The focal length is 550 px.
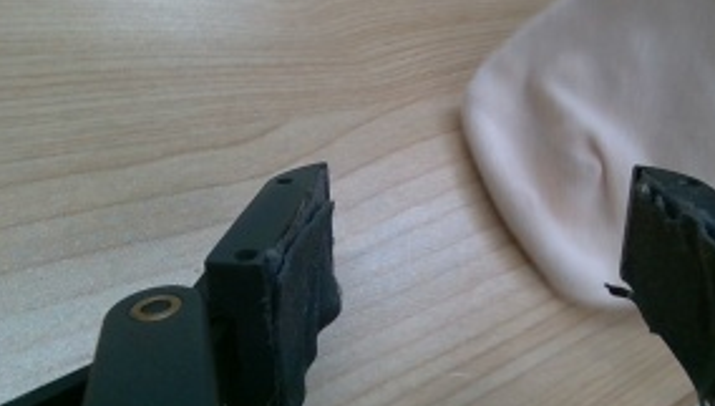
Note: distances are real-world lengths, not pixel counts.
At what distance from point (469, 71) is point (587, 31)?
0.135 feet

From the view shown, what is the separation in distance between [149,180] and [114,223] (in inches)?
0.47

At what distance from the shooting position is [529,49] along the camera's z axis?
148 mm

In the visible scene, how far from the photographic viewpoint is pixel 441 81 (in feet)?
0.54

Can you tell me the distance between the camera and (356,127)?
147 millimetres

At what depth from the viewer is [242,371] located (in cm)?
7.4

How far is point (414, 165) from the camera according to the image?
0.15 m

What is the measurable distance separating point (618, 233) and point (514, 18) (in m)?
0.09

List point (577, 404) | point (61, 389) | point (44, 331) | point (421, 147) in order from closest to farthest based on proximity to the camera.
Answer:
point (61, 389) < point (44, 331) < point (577, 404) < point (421, 147)

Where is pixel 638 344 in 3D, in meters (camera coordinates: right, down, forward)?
(0.075, 0.038, 0.139)

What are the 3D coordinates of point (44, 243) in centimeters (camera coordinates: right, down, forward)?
(-6.0, 0.8, 11.3)

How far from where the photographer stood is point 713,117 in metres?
0.12

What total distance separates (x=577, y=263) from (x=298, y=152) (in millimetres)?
78

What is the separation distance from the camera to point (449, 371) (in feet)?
0.40

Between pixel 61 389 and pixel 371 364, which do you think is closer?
pixel 61 389

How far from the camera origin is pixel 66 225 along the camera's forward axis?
0.12 metres

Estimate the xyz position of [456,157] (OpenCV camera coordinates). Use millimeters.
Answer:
(28, -13, 151)

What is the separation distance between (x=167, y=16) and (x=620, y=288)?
0.14 meters

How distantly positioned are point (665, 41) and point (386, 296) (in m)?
0.10

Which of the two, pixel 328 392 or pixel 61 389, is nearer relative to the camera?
pixel 61 389

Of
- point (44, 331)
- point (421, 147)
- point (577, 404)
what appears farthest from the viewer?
point (421, 147)

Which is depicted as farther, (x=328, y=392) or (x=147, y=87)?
(x=147, y=87)

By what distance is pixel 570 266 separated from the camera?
5.45 inches
